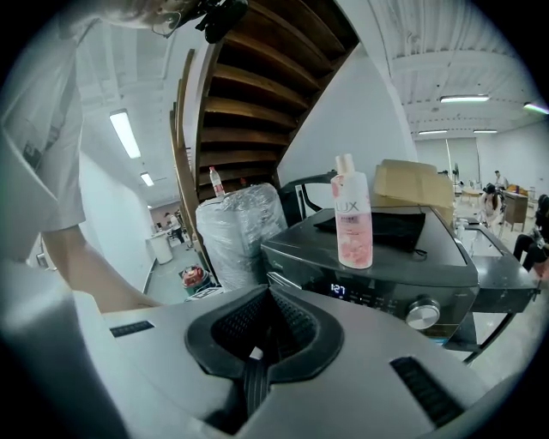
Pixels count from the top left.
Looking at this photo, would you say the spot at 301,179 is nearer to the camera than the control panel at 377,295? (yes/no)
No
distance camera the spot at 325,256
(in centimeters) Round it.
30 centimeters
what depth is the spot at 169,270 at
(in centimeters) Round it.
232 centimeters
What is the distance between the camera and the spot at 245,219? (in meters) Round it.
0.76 meters
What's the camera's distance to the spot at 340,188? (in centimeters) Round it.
21 centimeters
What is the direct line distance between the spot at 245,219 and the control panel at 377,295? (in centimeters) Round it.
69 centimeters
